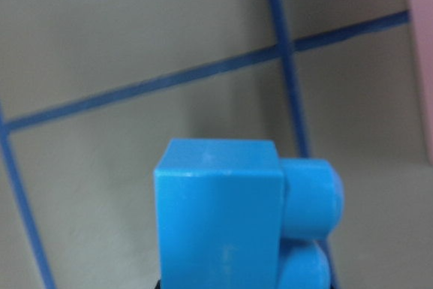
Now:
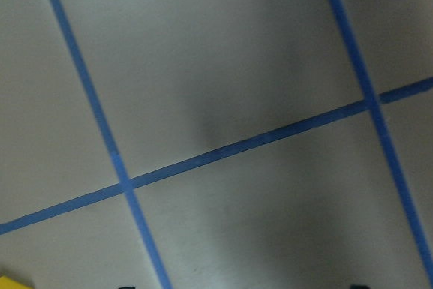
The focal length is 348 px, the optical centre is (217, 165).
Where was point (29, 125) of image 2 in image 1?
out of view
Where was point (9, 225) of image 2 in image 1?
out of view
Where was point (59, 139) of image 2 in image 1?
out of view
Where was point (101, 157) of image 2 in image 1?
out of view
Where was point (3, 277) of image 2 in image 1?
out of view
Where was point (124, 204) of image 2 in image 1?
out of view
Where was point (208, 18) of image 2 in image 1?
out of view
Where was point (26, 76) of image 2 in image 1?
out of view
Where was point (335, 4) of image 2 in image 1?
out of view
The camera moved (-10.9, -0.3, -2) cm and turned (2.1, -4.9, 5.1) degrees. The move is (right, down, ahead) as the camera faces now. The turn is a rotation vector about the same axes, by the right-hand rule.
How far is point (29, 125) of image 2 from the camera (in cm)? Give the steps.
Match in image 1: out of view, so can't triangulate
Depth ≈ 32.7 cm
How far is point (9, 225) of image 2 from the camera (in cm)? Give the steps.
Match in image 1: out of view, so can't triangulate
Depth ≈ 33.6 cm
